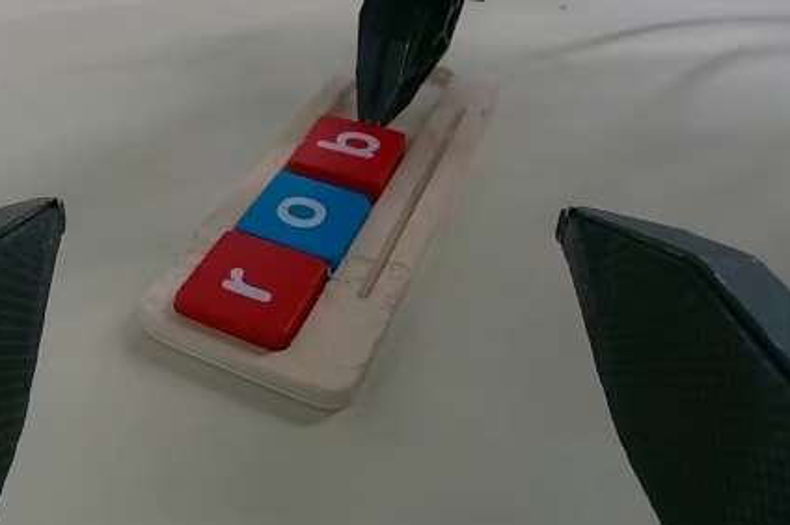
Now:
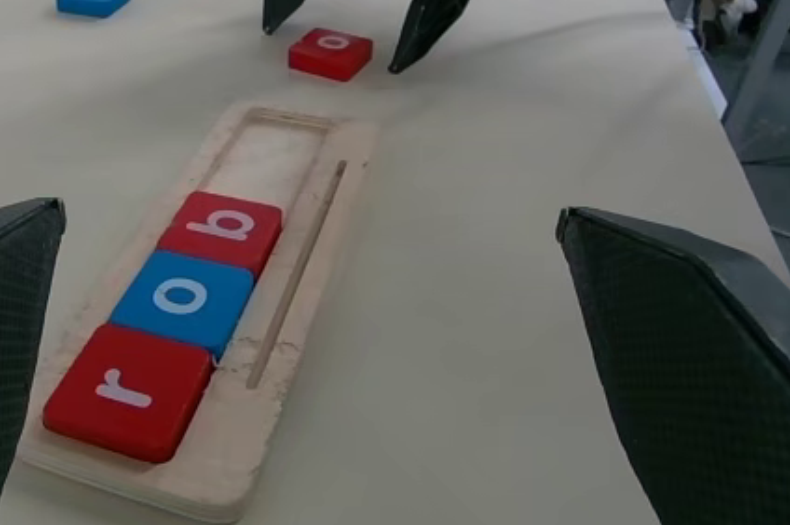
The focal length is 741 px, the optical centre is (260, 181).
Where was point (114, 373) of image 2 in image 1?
[239, 271]
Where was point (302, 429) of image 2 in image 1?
[407, 341]
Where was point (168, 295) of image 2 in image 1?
[291, 210]
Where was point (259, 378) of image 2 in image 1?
[371, 290]
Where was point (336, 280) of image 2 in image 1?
[447, 216]
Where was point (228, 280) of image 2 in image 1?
[346, 203]
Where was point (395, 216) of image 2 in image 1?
[511, 164]
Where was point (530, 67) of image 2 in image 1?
[662, 32]
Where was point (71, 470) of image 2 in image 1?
[197, 349]
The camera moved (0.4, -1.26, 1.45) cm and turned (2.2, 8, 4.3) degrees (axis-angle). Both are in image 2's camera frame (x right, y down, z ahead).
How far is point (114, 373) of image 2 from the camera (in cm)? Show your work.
Same point in image 1: (239, 271)
Lens distortion: small
Without the rotation = (239, 271) rotated by (-2.2, -8, -4.3) degrees = (142, 307)
Parallax in y = 307 − 373 = -66 px
Pixels from centre = 307 − 181 = 126 px
Depth = (focal length × move down − pixels from centre × move ahead) ÷ parallax = (741 × (-1.26) − 126 × 1.45) ÷ (-66) = (-933.66 − 182.7) ÷ (-66) = -1116.36 ÷ (-66) = 16.9 cm
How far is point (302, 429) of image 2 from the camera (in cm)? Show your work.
Same point in image 1: (407, 341)
Lens distortion: small
Without the rotation = (407, 341) rotated by (-2.2, -8, -4.3) degrees = (315, 360)
Parallax in y = 360 − 429 = -69 px
Pixels from centre = 360 − 181 = 179 px
Depth = (focal length × move down − pixels from centre × move ahead) ÷ parallax = (741 × (-1.26) − 179 × 1.45) ÷ (-69) = (-933.66 − 259.55) ÷ (-69) = -1193.21 ÷ (-69) = 17.3 cm
